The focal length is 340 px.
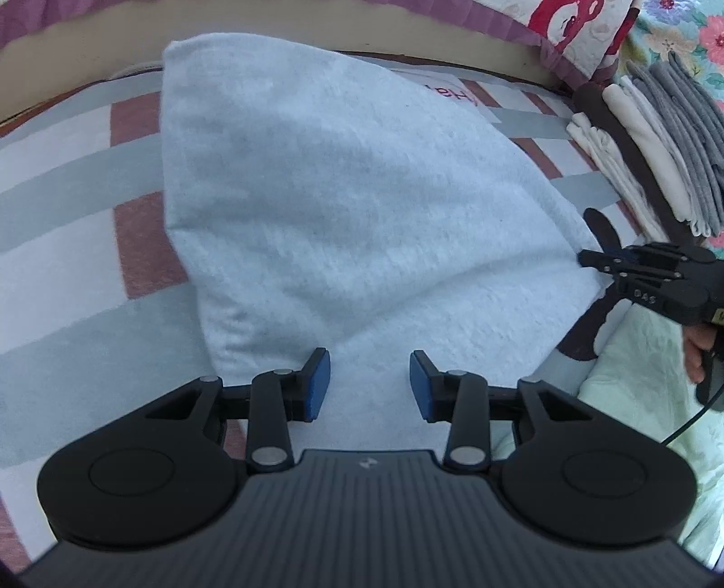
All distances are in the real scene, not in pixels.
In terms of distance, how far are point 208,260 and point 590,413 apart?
0.512ft

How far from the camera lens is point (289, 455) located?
0.063m

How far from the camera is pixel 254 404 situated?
3.32 inches

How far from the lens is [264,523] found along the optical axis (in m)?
0.043

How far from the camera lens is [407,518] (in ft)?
0.151

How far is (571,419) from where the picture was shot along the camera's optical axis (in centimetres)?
7.3

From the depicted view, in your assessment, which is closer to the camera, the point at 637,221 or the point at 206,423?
the point at 206,423

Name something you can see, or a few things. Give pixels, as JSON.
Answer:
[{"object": "light grey garment", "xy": [363, 217]}, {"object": "striped mat", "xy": [68, 190]}, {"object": "floral fabric", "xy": [677, 30]}]

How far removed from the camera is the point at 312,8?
0.266 meters

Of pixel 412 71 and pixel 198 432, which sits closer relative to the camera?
pixel 198 432

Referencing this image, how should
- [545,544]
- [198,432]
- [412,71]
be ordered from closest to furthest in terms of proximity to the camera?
[545,544]
[198,432]
[412,71]

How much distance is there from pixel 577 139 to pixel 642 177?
0.440ft

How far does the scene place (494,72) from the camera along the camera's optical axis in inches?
18.33

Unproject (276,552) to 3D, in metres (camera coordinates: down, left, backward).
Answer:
(0.038, 0.013, -0.038)

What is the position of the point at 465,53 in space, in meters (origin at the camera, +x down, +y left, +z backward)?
(-0.368, -0.154, -0.405)

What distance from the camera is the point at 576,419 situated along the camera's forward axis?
0.235 feet

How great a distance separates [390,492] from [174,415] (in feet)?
0.206
